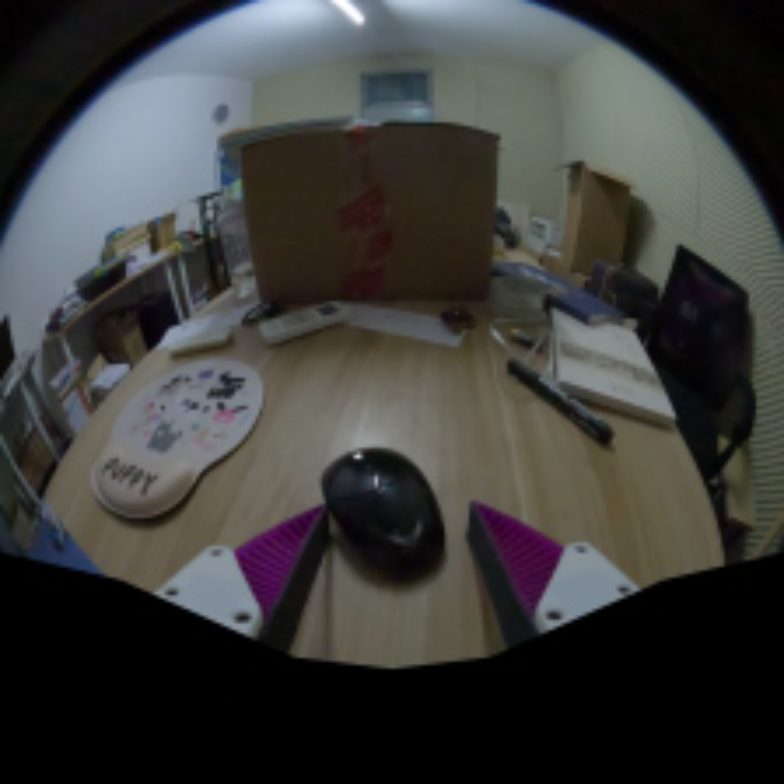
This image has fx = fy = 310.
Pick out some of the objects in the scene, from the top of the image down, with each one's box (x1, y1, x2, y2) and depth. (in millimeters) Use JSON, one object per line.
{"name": "cardboard box", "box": [242, 122, 497, 304], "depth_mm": 419}
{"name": "cardboard box", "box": [560, 161, 630, 276], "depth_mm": 1348}
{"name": "cardboard box", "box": [147, 214, 175, 252], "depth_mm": 1679}
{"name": "blue notebook", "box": [546, 287, 623, 326], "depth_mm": 440}
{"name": "white remote control", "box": [259, 301, 350, 343], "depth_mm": 420}
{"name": "white paper sheet", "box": [158, 301, 256, 350], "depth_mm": 503}
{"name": "white paper sheet", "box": [350, 304, 462, 346], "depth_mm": 452}
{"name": "white book", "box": [550, 308, 676, 424], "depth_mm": 321}
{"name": "white remote control", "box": [168, 326, 231, 357], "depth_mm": 411}
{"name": "mouse pad", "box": [91, 357, 262, 518], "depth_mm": 274}
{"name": "black marker pen", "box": [508, 360, 612, 444], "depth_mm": 252}
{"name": "black computer mouse", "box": [322, 448, 444, 578], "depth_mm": 164}

